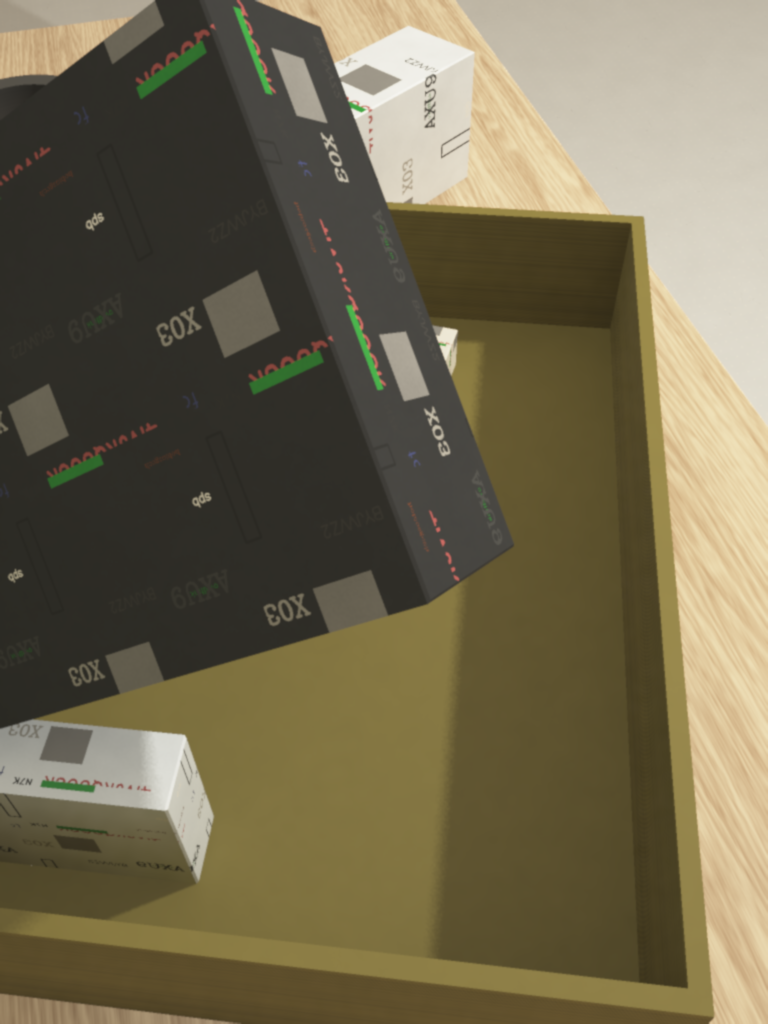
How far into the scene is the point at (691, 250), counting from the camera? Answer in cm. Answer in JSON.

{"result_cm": 181.1}

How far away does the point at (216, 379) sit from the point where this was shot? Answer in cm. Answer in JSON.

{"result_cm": 25.6}

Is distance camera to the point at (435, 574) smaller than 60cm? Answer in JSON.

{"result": true}

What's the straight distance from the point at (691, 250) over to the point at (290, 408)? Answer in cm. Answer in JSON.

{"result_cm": 172.3}

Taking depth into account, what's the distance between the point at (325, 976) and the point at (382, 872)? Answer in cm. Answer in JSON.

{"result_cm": 8.8}

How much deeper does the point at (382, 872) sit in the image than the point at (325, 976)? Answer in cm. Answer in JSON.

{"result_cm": 8.7}

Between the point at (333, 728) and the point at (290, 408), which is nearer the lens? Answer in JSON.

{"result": "point at (290, 408)"}

